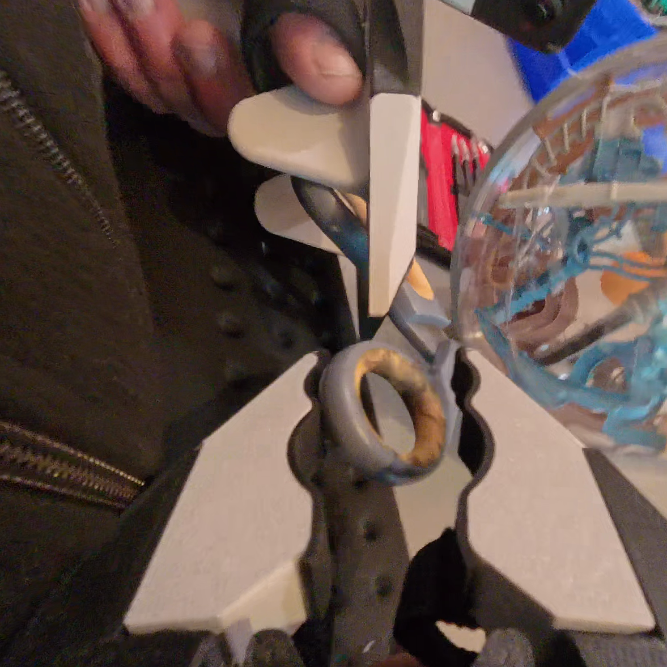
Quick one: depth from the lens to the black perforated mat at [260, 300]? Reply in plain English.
The depth of the black perforated mat at [260, 300] is 8.1 in.
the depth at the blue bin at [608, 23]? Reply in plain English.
Seen from the camera, the blue bin at [608, 23] lies at a depth of 26.9 in.
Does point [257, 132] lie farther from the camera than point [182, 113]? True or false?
False.
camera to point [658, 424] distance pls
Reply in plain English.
Point [658, 424] lies at roughly 5.5 in from the camera.
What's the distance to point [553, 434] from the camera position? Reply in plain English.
In camera coordinates, point [553, 434] has a depth of 3.5 in.
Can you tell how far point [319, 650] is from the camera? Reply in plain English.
The depth of point [319, 650] is 5.6 in.
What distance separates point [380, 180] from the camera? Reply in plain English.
Looking through the camera, point [380, 180] is about 5.8 in away.
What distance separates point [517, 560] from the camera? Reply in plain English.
Measured from the camera, point [517, 560] is 2.5 in away.
